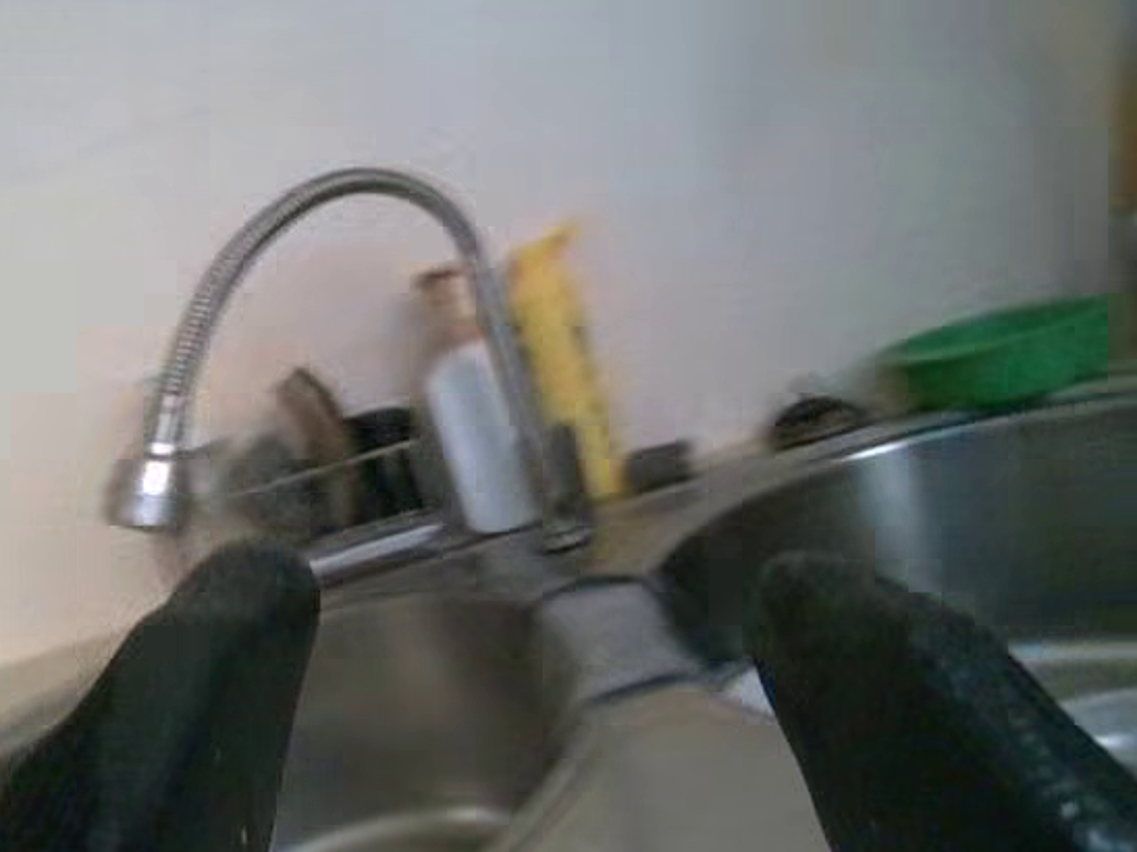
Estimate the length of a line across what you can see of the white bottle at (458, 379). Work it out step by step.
Physical span: about 18.2 cm
Opposite edges: (424, 274), (506, 529)
Apparent span = sqrt((506 - 424)^2 + (529 - 274)^2) = 268 px
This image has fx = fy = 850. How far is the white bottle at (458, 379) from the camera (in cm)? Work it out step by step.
Distance = focal length * physical span / apparent span = 850 * 18.2 / 268 = 57.7 cm
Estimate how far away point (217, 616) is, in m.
0.078
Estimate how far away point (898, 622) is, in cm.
7.6
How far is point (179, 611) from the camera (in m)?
0.078
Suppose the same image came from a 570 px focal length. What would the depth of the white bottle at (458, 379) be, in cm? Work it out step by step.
Distance = focal length * physical span / apparent span = 570 * 18.2 / 268 = 38.7 cm
